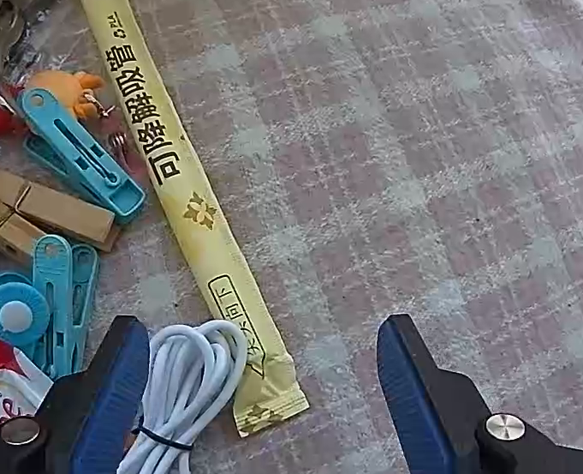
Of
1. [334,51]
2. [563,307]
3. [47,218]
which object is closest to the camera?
[47,218]

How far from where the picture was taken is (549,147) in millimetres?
203

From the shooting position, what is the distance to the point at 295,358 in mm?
171

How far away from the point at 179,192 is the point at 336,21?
0.10 metres

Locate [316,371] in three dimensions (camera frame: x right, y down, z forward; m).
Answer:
(0.008, 0.044, 0.170)

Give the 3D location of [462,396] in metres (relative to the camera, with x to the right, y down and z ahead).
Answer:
(0.031, 0.029, 0.089)

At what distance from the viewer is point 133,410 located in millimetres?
103

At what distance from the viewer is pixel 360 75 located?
0.20m

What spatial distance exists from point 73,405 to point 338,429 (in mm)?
102

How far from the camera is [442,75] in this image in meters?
0.21

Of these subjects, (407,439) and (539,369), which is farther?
(539,369)

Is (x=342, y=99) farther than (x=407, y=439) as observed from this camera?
Yes

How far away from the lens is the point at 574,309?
184 millimetres

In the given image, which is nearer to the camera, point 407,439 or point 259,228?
point 407,439

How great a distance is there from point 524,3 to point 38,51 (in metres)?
0.23

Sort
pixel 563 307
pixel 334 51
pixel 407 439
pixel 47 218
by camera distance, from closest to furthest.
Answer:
pixel 407 439, pixel 47 218, pixel 563 307, pixel 334 51

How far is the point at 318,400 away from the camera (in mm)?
167

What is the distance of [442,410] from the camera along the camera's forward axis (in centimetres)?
8.6

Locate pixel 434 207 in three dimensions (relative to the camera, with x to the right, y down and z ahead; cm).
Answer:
(5.3, -1.1, 19.0)

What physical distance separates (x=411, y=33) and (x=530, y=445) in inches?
7.25

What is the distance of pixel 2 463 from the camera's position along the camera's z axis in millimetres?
67

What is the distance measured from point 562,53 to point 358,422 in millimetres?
192

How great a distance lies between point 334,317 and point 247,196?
51 mm
